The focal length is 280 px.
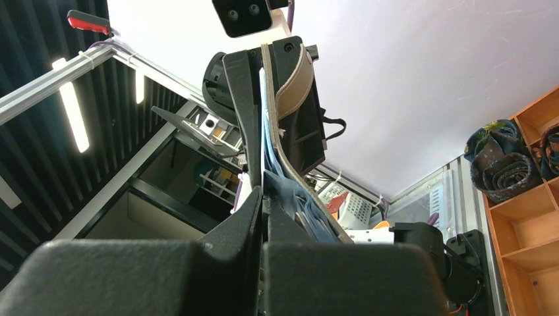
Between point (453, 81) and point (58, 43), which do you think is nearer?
point (453, 81)

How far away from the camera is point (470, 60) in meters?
0.504

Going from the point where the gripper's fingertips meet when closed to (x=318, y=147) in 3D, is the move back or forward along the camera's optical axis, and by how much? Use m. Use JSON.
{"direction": "forward", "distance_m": 0.082}

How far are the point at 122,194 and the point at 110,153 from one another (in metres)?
0.685

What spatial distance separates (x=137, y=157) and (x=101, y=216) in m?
0.931

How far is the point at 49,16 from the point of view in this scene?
1.989m

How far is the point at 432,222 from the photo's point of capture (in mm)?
614

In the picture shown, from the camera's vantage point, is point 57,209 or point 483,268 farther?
point 57,209

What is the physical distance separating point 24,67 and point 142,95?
164.7 centimetres

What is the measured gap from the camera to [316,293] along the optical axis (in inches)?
1.18

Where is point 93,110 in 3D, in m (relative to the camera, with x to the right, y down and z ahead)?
(-1.913, -0.475, 2.942)

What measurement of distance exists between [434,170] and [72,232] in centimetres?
401.6

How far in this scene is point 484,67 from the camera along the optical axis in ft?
1.655

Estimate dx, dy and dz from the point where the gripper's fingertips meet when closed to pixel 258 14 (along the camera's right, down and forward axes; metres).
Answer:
(-0.009, -0.136, 0.082)

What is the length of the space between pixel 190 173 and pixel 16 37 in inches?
126.60

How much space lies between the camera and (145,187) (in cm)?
416.2

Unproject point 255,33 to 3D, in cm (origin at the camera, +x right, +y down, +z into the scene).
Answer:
(-1.8, -10.6, 24.4)

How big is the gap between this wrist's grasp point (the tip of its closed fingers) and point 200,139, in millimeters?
620

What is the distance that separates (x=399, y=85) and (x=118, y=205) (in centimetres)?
443.6

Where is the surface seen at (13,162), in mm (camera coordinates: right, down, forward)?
(-2208, 50, 2356)

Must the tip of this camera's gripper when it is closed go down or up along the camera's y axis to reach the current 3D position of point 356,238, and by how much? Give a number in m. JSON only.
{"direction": "down", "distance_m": 0.118}

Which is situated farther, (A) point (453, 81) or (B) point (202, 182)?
(B) point (202, 182)

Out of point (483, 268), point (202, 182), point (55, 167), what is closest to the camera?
point (483, 268)

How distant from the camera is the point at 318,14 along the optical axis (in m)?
0.544

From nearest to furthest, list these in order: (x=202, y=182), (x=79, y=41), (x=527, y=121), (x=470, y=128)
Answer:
1. (x=527, y=121)
2. (x=470, y=128)
3. (x=79, y=41)
4. (x=202, y=182)

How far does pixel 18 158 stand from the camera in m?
2.356

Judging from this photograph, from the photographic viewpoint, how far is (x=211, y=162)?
16.304ft
